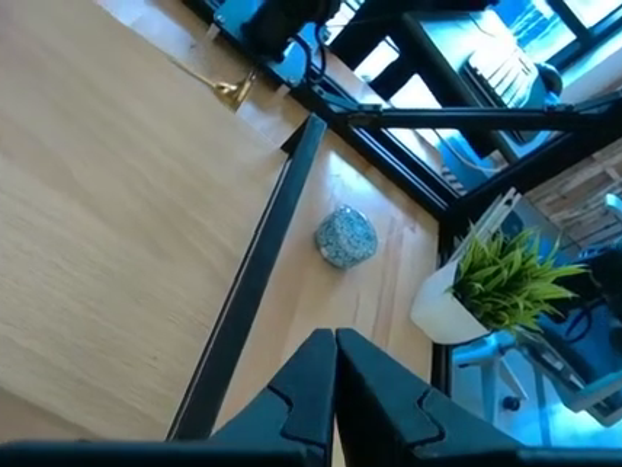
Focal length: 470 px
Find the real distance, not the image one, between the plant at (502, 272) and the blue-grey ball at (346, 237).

~15.7 cm

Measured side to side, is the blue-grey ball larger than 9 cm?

No

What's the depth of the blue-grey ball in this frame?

~48.1 cm

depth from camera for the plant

~46.3 cm

